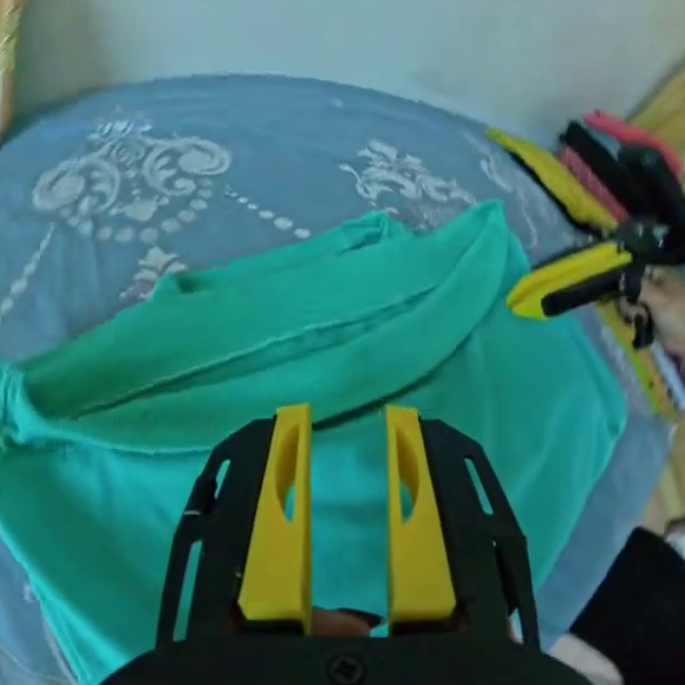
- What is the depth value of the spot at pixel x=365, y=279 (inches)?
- Estimated at 13.5 in.
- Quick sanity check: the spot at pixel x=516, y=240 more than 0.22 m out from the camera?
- Yep
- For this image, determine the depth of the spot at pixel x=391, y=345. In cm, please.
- Maybe 31.1 cm.
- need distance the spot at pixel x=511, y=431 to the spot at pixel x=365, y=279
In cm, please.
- That's roughly 21.3 cm.
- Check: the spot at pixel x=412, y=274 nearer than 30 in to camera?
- Yep
